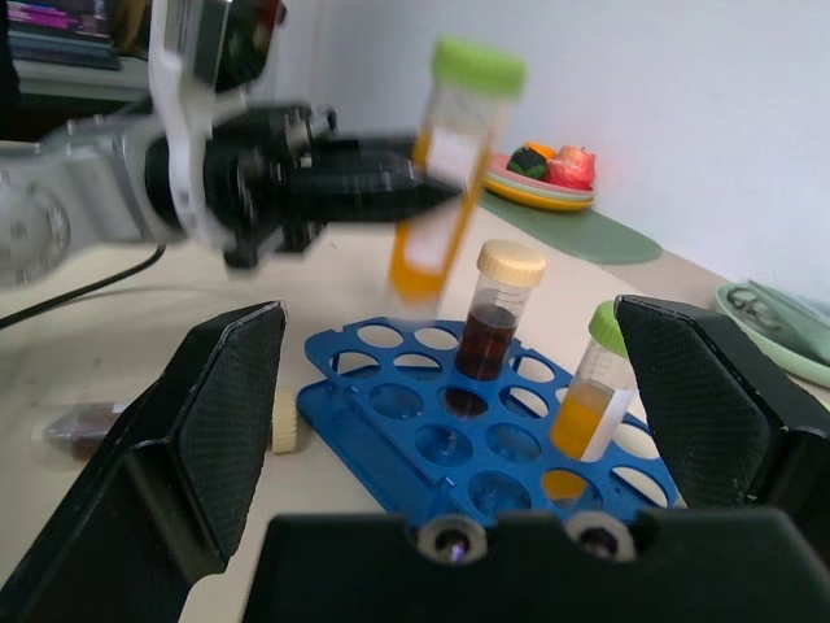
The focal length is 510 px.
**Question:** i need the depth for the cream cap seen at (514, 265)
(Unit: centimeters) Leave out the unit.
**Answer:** 24.8

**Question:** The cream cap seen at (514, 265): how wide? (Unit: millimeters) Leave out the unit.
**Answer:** 32

